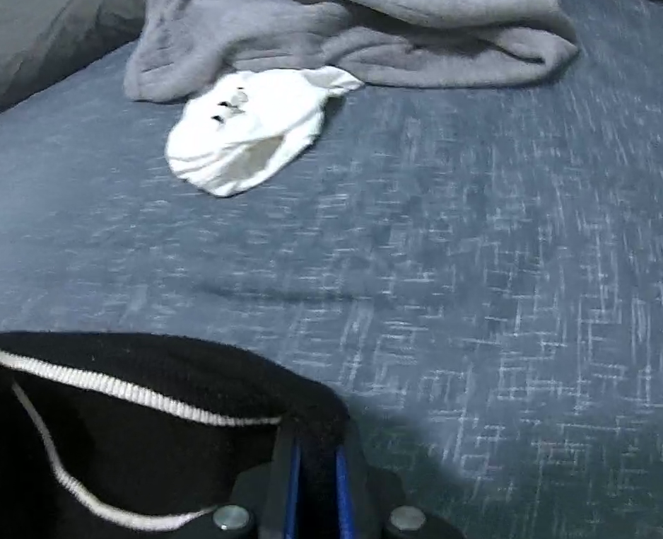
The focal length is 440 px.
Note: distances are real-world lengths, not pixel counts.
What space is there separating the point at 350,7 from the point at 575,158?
21.3 cm

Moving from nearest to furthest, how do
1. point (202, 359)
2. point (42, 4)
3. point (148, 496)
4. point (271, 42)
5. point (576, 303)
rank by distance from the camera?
point (202, 359), point (148, 496), point (576, 303), point (271, 42), point (42, 4)

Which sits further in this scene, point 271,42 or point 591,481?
point 271,42

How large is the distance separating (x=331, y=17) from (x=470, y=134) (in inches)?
6.11

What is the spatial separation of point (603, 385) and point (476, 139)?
17.0 cm

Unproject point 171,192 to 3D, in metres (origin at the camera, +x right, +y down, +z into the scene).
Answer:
(-0.119, -0.060, 0.307)

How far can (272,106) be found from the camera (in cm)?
30.0

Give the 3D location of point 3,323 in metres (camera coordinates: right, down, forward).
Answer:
(-0.265, 0.035, 0.277)

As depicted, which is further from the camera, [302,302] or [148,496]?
[302,302]

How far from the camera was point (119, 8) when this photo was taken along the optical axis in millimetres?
483

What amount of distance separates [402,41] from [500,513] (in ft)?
1.094

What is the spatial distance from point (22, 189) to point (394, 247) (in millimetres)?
438

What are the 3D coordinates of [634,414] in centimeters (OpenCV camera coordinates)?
(13.0, 5.6, 14.4)

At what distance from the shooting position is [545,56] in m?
0.275

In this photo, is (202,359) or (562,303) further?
(562,303)

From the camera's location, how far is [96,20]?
1.629 feet

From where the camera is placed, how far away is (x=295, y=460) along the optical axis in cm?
9.4

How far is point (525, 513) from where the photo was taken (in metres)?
0.136

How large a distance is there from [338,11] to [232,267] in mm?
232

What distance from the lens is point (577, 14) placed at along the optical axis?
0.335 meters

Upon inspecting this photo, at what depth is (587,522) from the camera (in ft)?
0.413

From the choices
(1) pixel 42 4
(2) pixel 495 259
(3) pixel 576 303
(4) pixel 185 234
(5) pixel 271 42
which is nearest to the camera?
(3) pixel 576 303

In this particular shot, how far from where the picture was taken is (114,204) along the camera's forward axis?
31.9cm
